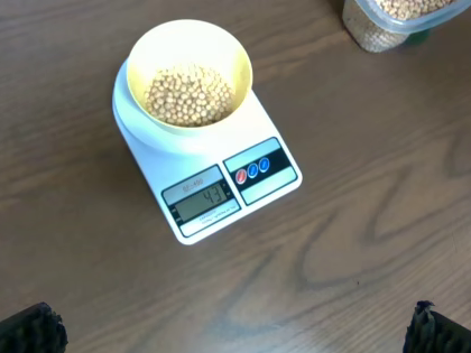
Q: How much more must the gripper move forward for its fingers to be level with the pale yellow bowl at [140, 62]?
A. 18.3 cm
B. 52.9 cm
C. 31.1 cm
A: C. 31.1 cm
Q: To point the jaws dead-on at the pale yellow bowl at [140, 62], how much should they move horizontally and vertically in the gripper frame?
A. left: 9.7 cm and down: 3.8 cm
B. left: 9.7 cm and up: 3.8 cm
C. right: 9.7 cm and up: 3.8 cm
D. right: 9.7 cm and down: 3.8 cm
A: B. left: 9.7 cm and up: 3.8 cm
